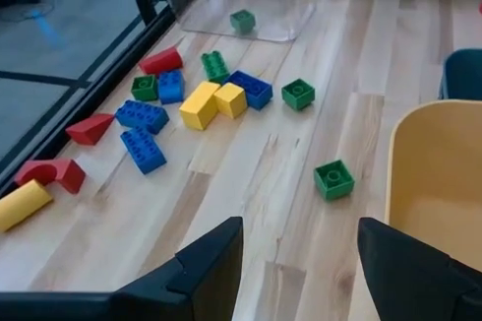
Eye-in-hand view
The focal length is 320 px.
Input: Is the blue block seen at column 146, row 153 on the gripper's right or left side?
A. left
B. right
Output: A
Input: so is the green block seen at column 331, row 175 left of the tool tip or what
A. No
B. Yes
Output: A
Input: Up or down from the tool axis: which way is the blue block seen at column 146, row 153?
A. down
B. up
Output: A
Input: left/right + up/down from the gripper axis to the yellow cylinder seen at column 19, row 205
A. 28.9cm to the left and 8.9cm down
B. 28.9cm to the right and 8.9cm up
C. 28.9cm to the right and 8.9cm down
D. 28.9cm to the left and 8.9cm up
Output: A
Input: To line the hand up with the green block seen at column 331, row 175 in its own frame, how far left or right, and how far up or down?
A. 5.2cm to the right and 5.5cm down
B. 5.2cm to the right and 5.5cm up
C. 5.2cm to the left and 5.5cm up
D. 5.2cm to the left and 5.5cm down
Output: A
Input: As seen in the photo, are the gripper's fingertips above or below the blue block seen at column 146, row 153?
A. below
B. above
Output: A
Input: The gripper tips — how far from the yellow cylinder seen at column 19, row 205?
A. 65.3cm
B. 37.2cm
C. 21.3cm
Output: B
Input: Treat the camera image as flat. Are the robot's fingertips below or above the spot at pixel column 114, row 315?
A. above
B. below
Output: A
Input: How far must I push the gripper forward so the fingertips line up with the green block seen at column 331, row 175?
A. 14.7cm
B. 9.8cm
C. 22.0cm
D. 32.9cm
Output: C
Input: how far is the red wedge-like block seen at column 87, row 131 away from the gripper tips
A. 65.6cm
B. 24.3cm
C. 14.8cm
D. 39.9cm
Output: D
